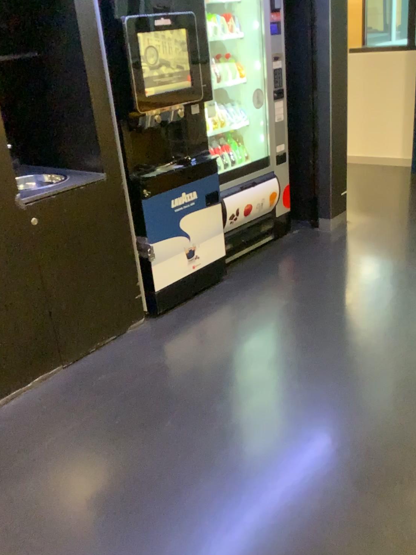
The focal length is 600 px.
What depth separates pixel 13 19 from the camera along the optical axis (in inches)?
116

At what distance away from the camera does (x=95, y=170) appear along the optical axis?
291 cm

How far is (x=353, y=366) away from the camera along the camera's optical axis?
2689 mm

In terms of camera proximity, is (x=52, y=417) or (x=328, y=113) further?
(x=328, y=113)

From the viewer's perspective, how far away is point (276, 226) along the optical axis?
4.32m

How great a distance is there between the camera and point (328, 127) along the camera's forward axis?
422 cm

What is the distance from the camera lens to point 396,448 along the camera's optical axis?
7.03 feet

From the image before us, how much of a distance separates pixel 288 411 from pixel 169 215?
138cm

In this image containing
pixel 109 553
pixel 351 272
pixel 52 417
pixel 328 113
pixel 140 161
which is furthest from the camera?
pixel 328 113

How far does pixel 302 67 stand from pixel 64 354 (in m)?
2.49

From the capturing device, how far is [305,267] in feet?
12.5

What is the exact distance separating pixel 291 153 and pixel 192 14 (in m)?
1.41

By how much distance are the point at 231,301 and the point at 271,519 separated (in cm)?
169

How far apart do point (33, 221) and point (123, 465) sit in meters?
1.14

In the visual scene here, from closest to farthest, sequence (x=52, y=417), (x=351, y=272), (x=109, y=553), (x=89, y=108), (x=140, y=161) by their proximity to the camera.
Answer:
(x=109, y=553), (x=52, y=417), (x=89, y=108), (x=140, y=161), (x=351, y=272)

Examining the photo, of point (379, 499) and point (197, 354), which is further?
point (197, 354)

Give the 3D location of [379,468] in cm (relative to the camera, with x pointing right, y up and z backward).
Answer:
(60, -66, -205)

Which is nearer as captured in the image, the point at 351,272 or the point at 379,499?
the point at 379,499

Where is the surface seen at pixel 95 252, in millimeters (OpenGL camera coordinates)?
(-554, 121, -2978)

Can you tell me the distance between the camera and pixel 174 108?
10.2 ft

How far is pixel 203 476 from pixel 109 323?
1223 mm

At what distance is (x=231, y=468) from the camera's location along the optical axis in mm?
2133

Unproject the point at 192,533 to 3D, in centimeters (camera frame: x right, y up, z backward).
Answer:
(-5, -81, -187)
